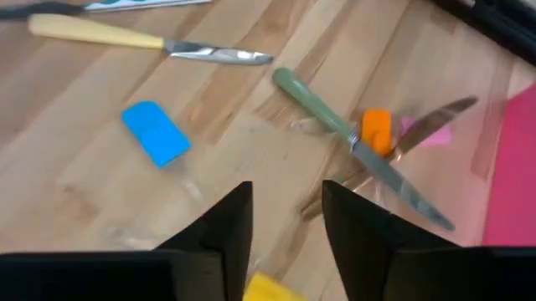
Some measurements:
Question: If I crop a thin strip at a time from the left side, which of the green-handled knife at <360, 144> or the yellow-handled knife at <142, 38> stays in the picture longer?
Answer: The green-handled knife.

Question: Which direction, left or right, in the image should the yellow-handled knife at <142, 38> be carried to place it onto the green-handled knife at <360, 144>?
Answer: Right.

